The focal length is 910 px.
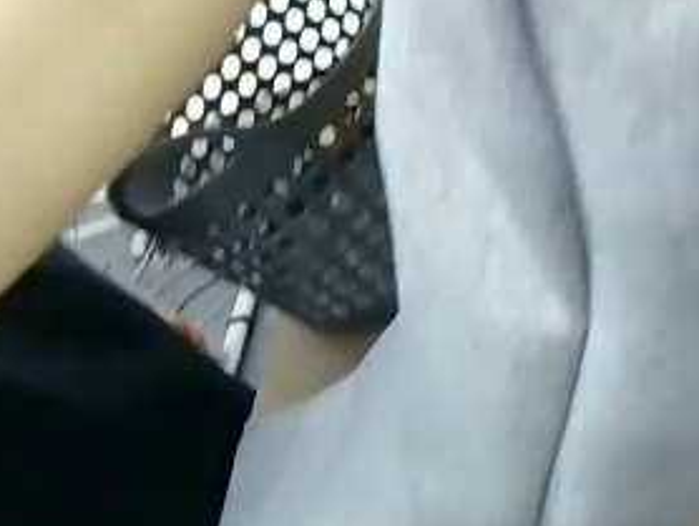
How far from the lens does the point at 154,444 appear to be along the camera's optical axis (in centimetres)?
66.0

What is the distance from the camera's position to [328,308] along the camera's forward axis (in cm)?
64.5

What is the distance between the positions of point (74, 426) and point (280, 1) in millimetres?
358

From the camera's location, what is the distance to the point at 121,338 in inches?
26.68

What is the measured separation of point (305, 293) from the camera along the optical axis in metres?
0.63

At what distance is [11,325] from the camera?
23.72 inches

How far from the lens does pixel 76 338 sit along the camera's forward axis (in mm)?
641

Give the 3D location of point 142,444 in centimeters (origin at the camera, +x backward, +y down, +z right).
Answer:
(-65.0, 13.3, -15.3)

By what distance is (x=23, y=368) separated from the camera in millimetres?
592

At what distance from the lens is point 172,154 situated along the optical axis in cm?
70.6

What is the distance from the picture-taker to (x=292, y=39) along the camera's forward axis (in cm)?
71.7

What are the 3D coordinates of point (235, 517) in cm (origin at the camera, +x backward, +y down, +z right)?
(-65.2, 18.7, -8.5)

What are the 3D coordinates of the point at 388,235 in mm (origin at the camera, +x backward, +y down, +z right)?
(-596, -18, 25)
